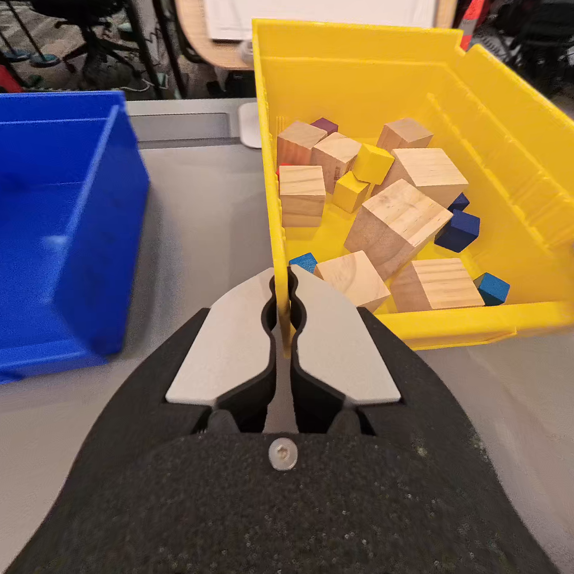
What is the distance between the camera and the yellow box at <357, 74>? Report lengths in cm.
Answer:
about 26 cm
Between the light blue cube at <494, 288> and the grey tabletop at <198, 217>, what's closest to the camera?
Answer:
the light blue cube
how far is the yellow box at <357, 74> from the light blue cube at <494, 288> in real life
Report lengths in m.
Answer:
about 0.25 m
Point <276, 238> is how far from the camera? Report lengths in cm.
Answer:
about 12 cm
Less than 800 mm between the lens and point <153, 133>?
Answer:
yes
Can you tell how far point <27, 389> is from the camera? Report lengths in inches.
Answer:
about 8 in
